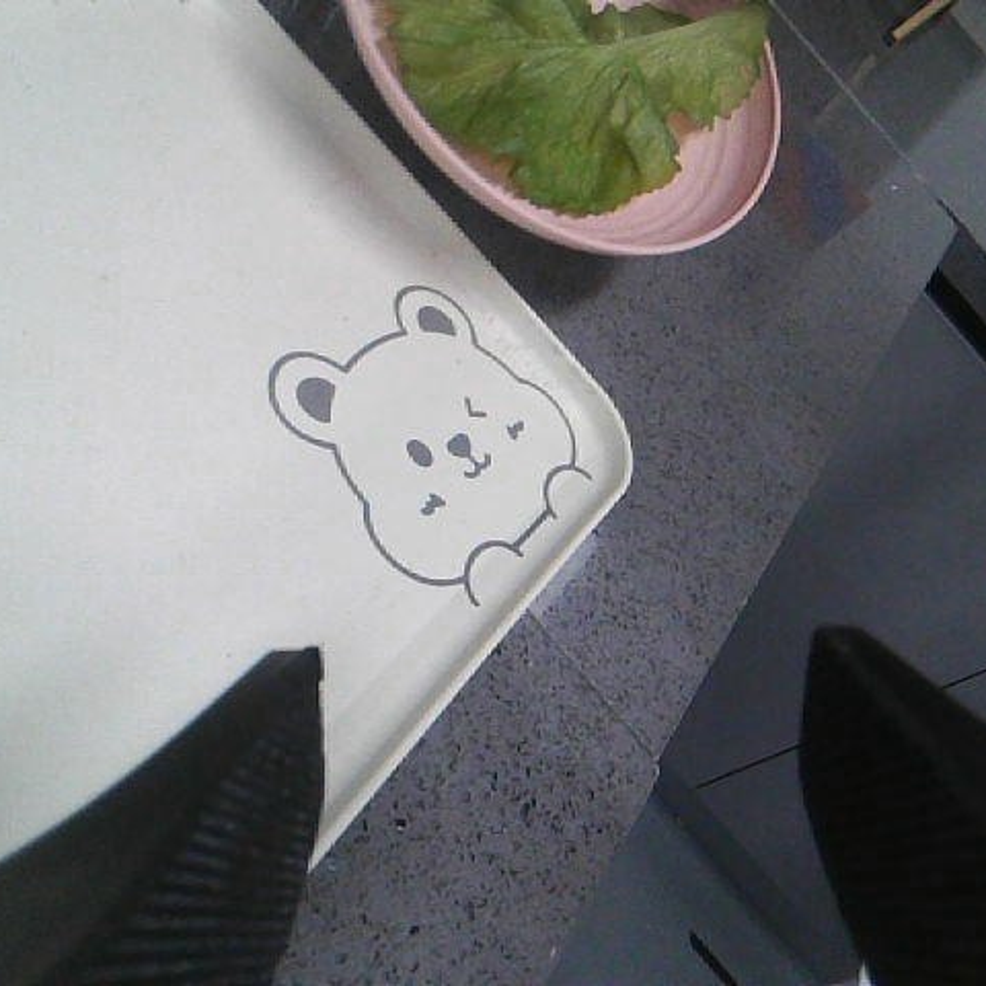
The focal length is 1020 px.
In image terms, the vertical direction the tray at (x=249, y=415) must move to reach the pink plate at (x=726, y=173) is up.
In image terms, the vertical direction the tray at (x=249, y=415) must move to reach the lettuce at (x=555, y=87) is up.
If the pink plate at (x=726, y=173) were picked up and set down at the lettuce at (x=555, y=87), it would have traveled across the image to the left.
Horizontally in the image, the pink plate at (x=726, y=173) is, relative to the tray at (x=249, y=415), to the right.
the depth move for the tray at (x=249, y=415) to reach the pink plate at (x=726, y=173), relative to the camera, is farther
